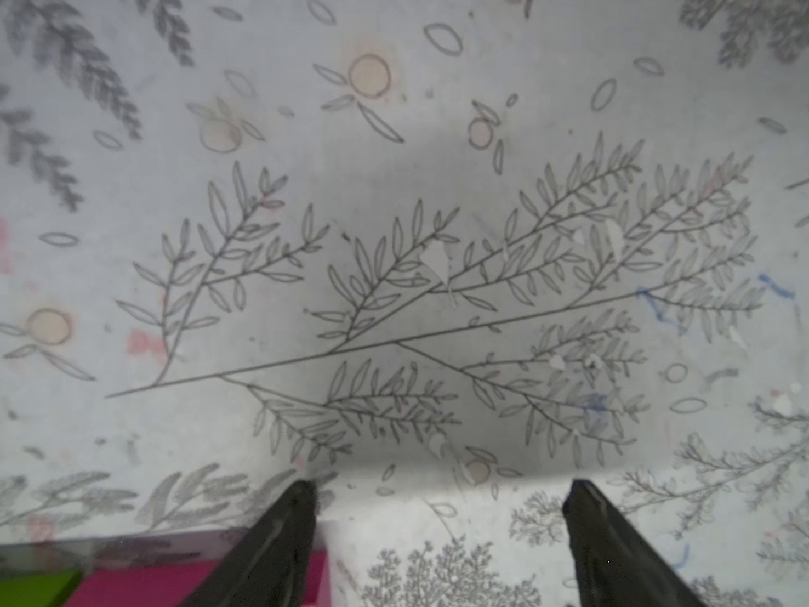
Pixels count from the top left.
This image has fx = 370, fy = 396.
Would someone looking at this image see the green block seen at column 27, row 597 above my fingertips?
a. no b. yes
a
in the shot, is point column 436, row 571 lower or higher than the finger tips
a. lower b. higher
a
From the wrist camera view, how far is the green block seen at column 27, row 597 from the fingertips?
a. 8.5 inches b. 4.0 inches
b
